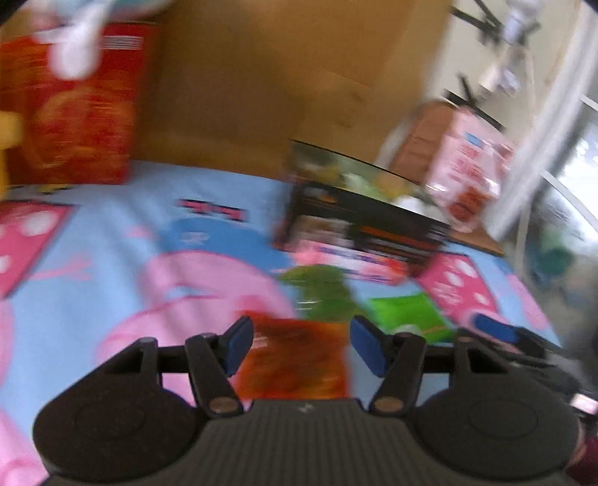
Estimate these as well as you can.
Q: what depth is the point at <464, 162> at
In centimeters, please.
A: 41.7 cm
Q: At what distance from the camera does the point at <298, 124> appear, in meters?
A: 0.404 m
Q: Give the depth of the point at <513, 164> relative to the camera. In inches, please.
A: 22.3 in
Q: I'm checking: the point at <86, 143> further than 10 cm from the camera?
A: yes
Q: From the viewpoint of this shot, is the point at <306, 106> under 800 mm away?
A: yes
